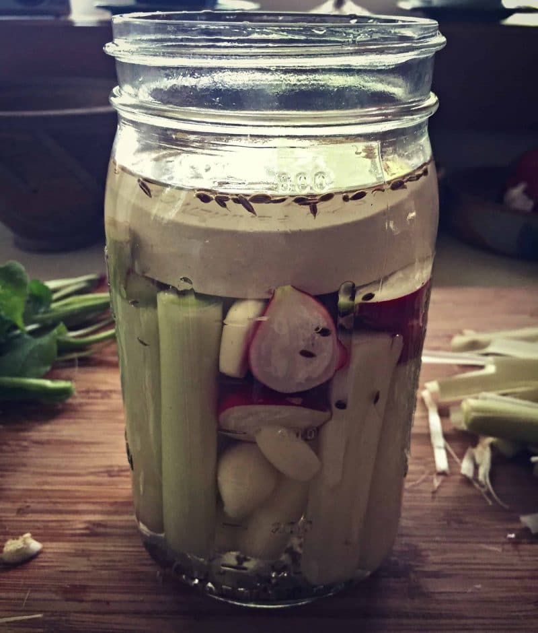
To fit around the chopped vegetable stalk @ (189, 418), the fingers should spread 0.6 inches.
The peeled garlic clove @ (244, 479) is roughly 0.7 inches across.
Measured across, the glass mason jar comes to 3.5 inches.
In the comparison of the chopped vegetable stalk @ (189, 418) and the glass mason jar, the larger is the glass mason jar.
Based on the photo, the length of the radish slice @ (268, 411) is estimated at 1.2 inches.
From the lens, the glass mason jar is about 10.7 inches away.
